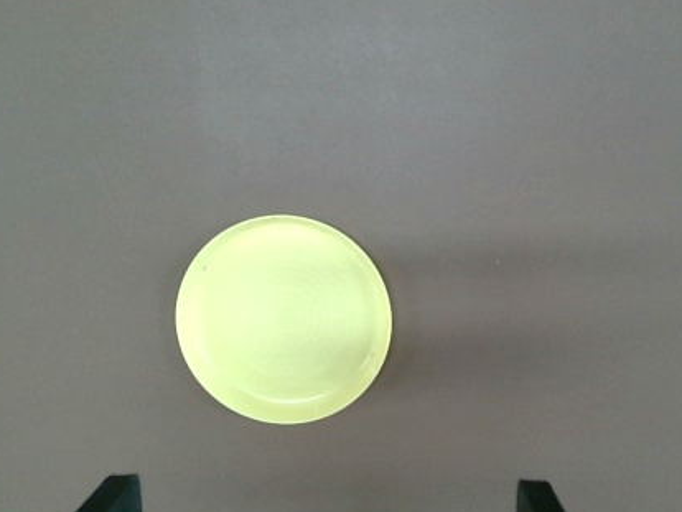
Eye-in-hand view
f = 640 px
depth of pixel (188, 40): 0.536 m
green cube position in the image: Not in this picture
